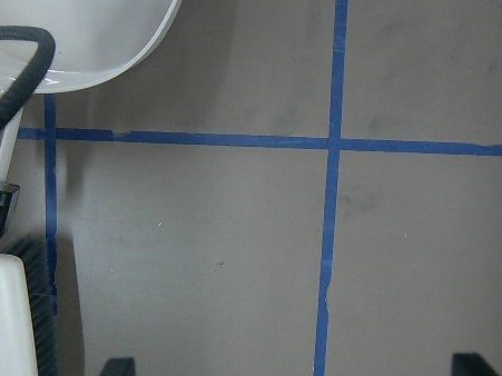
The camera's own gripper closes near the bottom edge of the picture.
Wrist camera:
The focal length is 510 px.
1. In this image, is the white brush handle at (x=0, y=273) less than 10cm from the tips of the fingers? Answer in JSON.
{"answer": false}
